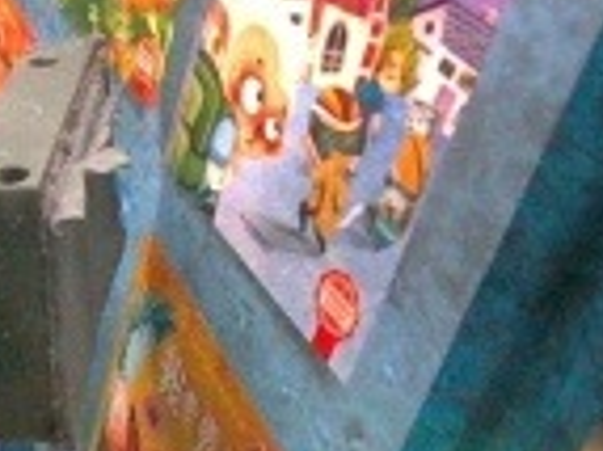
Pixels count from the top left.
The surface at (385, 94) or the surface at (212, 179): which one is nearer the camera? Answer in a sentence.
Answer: Between the surface at (385, 94) and the surface at (212, 179), the one that comes first in depth is the surface at (385, 94).
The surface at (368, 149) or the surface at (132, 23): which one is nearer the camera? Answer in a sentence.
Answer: Between the surface at (368, 149) and the surface at (132, 23), the one that comes first in depth is the surface at (368, 149).
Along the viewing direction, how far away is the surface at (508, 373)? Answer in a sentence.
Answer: The surface at (508, 373) lies at roughly 7 cm from the camera.
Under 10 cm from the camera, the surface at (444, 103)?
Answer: yes
